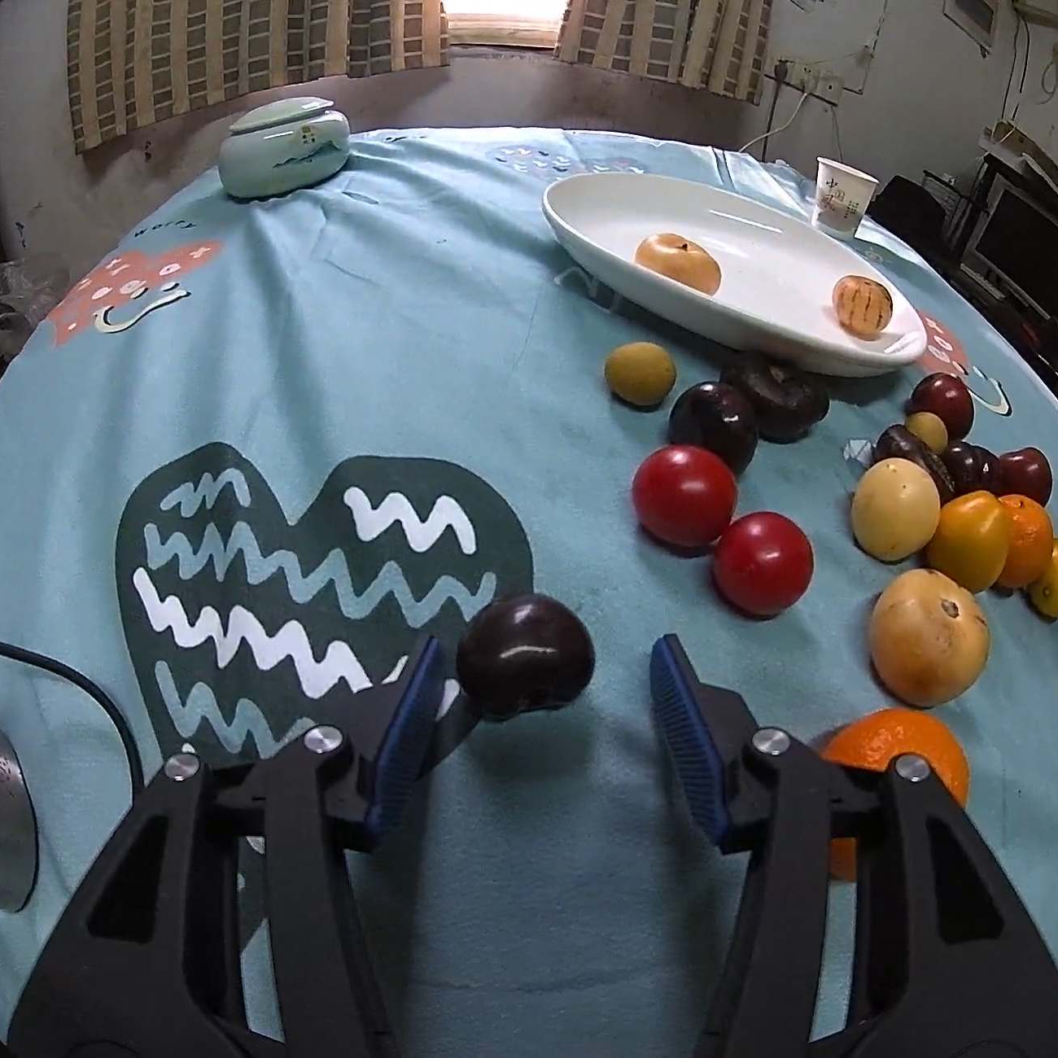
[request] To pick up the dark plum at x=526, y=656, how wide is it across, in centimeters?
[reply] ~3.1 centimeters
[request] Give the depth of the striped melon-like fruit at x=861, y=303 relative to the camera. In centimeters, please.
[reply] ~23.9 centimeters
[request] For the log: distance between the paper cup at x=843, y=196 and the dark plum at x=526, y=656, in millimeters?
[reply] ~559 millimeters
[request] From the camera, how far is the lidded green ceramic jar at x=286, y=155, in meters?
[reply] ~0.317 meters
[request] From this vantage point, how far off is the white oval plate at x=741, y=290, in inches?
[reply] ~10.5 inches
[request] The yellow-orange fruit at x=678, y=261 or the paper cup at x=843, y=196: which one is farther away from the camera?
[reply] the paper cup
